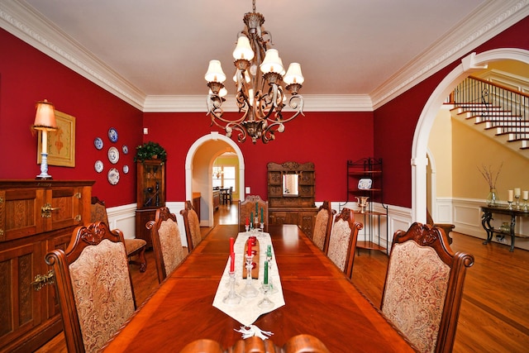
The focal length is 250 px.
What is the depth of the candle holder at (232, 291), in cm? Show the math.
Edges: (234, 271), (226, 304)
Actual size ~ 16.1 cm
Size in pixels = sqrt((234 - 226)**2 + (304 - 271)**2) = 34 px
Depth = focal length * actual size / size in pixels = 250 * 16.1 / 34 = 118.4 cm
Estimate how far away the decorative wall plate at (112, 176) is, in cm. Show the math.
Edges: (113, 167), (113, 185)
Actual size ~ 27.8 cm
Size in pixels = 185 - 167 = 18 px
Depth = focal length * actual size / size in pixels = 250 * 27.8 / 18 = 386.1 cm
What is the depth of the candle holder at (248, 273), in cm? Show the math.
Edges: (253, 254), (248, 298)
Actual size ~ 22.6 cm
Size in pixels = sqrt((253 - 248)**2 + (298 - 254)**2) = 44 px
Depth = focal length * actual size / size in pixels = 250 * 22.6 / 44 = 128.4 cm
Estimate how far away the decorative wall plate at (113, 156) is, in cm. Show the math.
Edges: (113, 146), (113, 164)
Actual size ~ 27.7 cm
Size in pixels = 164 - 146 = 18 px
Depth = focal length * actual size / size in pixels = 250 * 27.7 / 18 = 384.7 cm
